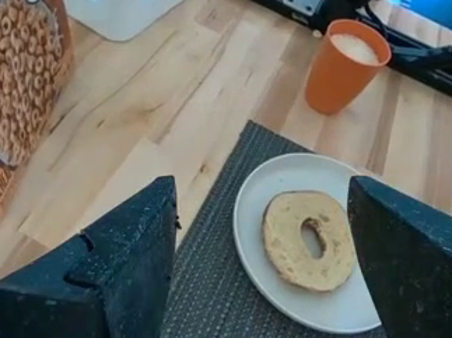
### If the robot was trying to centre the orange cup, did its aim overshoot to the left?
Yes.

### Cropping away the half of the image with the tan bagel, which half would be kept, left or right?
Left.

